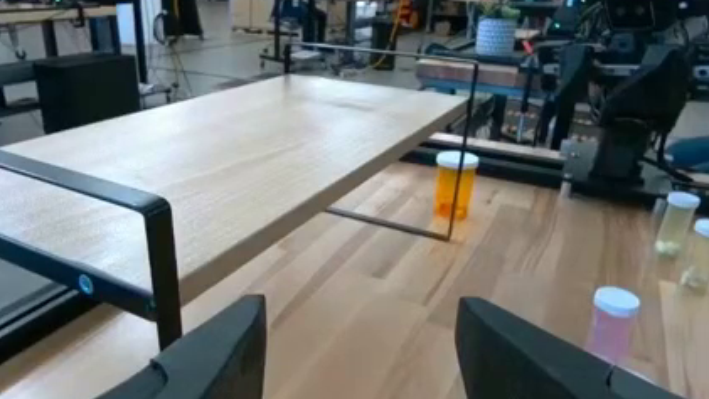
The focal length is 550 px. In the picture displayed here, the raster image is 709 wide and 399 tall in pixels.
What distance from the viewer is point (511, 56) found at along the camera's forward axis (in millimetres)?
1875

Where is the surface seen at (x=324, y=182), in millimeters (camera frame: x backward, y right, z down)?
(-286, -16, -8)

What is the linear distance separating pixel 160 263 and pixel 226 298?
0.27 metres

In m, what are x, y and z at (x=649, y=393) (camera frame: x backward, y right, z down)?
(-0.069, 0.037, 0.024)

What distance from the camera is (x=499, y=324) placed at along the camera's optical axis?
3.63 inches

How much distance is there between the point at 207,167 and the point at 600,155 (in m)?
0.55

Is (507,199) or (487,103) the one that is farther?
(487,103)

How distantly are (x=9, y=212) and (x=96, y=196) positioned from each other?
0.275ft

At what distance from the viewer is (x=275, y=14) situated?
4.20 meters

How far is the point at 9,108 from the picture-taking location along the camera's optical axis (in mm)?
3128

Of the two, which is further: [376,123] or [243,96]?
[243,96]

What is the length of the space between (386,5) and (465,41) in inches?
99.93

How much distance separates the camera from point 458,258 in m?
0.53

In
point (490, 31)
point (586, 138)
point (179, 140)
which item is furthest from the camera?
point (490, 31)

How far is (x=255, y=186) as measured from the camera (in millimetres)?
277

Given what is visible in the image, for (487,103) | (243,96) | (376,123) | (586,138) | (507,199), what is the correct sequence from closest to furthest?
(376,123)
(243,96)
(507,199)
(586,138)
(487,103)

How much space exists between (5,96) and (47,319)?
360.6 cm

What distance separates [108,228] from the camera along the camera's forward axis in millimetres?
227

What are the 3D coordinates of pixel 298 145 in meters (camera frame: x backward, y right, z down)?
(-0.347, -0.036, -0.034)

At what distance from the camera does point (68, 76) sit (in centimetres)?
281.0

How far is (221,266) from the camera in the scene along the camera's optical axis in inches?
8.27

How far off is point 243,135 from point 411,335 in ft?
0.63

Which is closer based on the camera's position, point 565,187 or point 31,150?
point 31,150
